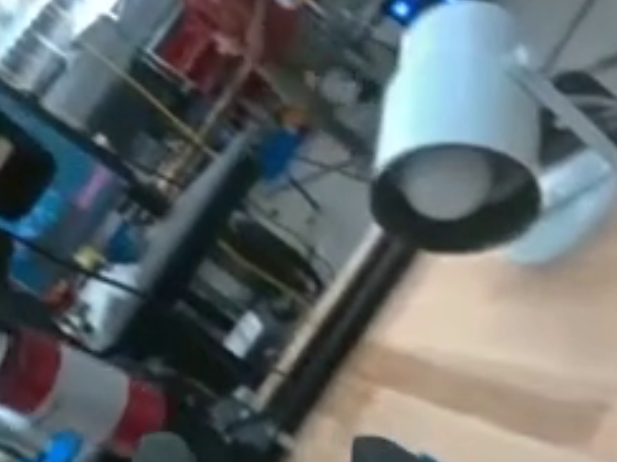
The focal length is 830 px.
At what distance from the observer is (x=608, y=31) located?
3443 millimetres

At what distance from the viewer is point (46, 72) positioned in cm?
439.3

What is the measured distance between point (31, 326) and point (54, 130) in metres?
0.86

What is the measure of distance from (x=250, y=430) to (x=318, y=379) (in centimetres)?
8.4

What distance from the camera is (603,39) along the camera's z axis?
3452 millimetres

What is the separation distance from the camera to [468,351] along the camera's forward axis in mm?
626

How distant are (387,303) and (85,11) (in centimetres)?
405.0

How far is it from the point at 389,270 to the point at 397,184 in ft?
0.88

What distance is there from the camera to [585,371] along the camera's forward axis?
0.49 metres

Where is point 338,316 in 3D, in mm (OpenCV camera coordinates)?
(29, 89, 856)

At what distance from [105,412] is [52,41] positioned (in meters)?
4.40

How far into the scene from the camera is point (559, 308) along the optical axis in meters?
0.56

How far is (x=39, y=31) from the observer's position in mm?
4388

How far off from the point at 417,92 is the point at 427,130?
46mm

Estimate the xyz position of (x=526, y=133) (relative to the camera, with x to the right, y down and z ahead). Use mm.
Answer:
(136, -60, 558)

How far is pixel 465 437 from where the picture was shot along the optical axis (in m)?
0.55

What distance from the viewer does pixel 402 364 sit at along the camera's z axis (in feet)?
2.29

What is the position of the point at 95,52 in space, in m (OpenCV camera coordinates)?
(-1.160, -0.959, 4.461)
